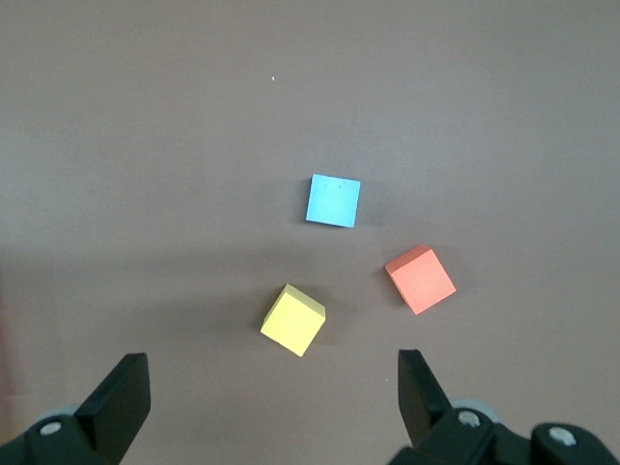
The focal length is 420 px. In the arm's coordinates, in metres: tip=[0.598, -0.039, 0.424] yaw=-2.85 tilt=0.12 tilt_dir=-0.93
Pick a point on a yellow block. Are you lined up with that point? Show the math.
Yellow block: at (295, 318)
Spot straight below the gripper: (304, 247)
Offset right in the image ≈ -0.010 m
Offset up in the image ≈ -0.083 m
Image right, in the arm's axes = (cos(yaw), sin(yaw)) = (cos(-2.85), sin(-2.85)) = (-0.958, -0.287)
Image up, in the arm's axes = (-sin(yaw), cos(yaw)) = (0.287, -0.958)
Move = offset right × image right + offset up × image up = -0.010 × (-0.958, -0.287) + (-0.083) × (0.287, -0.958) = (-0.014, 0.082) m
New position = tip + move = (0.598, -0.039) + (-0.014, 0.082) = (0.584, 0.043) m
Length of the move = √((-0.014)² + 0.082²) = 0.083 m
Lined up (within 0.02 m)? 0.083 ≥ 0.02, so no
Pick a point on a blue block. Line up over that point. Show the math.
Blue block: at (334, 197)
Spot straight below the gripper: (304, 247)
Offset right in the image ≈ 0.041 m
Offset up in the image ≈ 0.069 m
Image right, in the arm's axes = (cos(yaw), sin(yaw)) = (cos(-2.85), sin(-2.85)) = (-0.958, -0.287)
Image up, in the arm's axes = (-sin(yaw), cos(yaw)) = (0.287, -0.958)
Move = offset right × image right + offset up × image up = 0.041 × (-0.958, -0.287) + 0.069 × (0.287, -0.958) = (-0.019, -0.078) m
New position = tip + move = (0.598, -0.039) + (-0.019, -0.078) = (0.579, -0.117) m
Length of the move = √((-0.019)² + (-0.078)²) = 0.080 m
Lined up before moving (within 0.02 m)? 0.080 ≥ 0.02, so no
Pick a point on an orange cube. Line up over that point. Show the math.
Orange cube: at (421, 279)
Spot straight below the gripper: (304, 247)
Offset right in the image ≈ 0.151 m
Offset up in the image ≈ -0.037 m
Image right, in the arm's axes = (cos(yaw), sin(yaw)) = (cos(-2.85), sin(-2.85)) = (-0.958, -0.287)
Image up, in the arm's axes = (-sin(yaw), cos(yaw)) = (0.287, -0.958)
Move = offset right × image right + offset up × image up = 0.151 × (-0.958, -0.287) + (-0.037) × (0.287, -0.958) = (-0.155, -0.008) m
New position = tip + move = (0.598, -0.039) + (-0.155, -0.008) = (0.443, -0.047) m
Length of the move = √((-0.155)² + (-0.008)²) = 0.155 m
Lined up before moving (within 0.02 m)? 0.155 ≥ 0.02, so no
